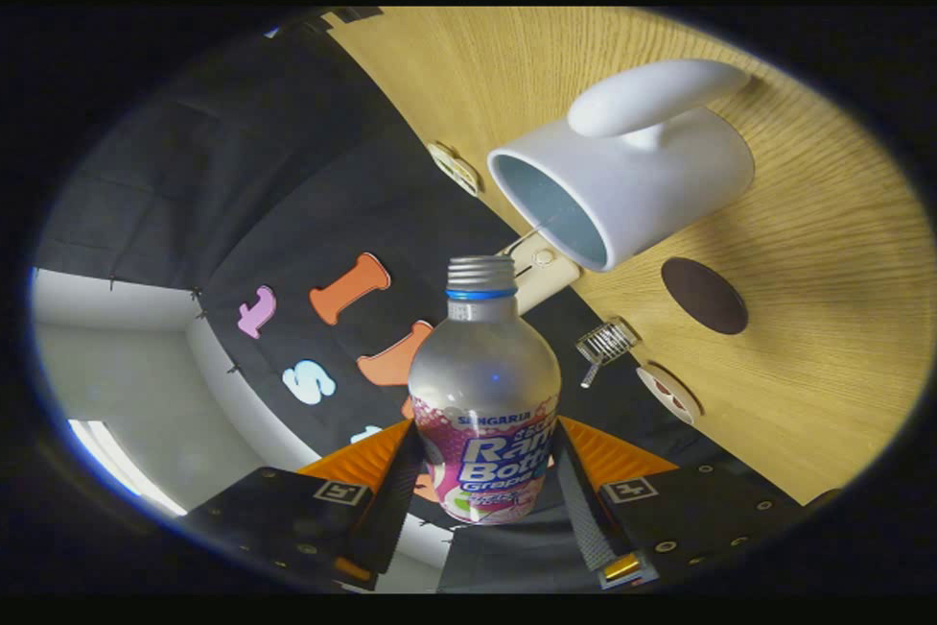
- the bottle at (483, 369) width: 6 centimeters
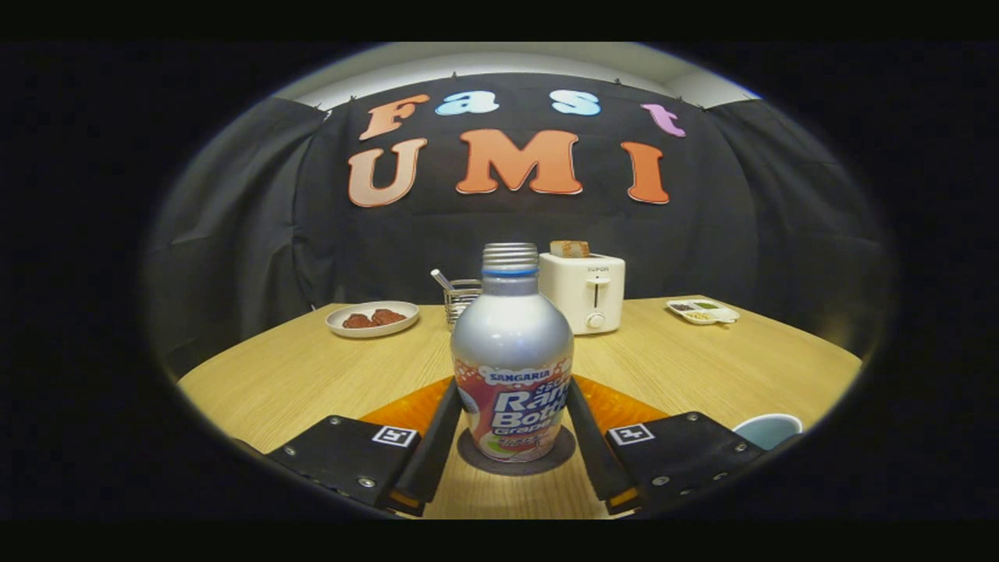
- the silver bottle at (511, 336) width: 6 centimeters
